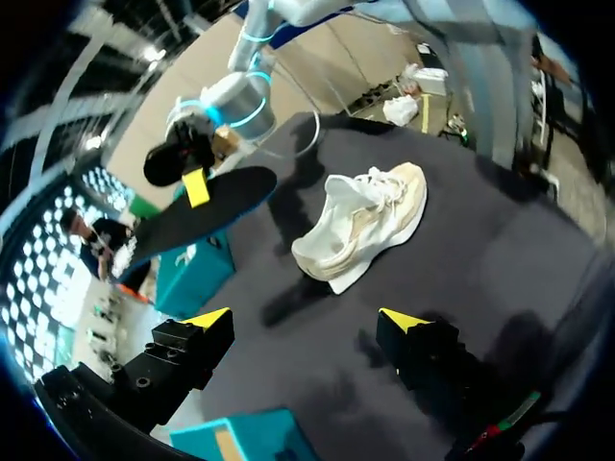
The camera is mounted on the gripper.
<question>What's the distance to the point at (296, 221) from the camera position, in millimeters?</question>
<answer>527 millimeters.</answer>
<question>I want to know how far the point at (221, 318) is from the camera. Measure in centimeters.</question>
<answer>8.4 centimeters.</answer>
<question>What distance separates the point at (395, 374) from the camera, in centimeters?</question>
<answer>23.0 centimeters.</answer>
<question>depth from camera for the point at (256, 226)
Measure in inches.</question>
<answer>24.8 inches.</answer>
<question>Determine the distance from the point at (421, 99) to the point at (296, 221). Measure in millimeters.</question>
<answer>2272 millimeters.</answer>
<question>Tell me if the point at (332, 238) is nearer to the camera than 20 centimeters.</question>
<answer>No.</answer>
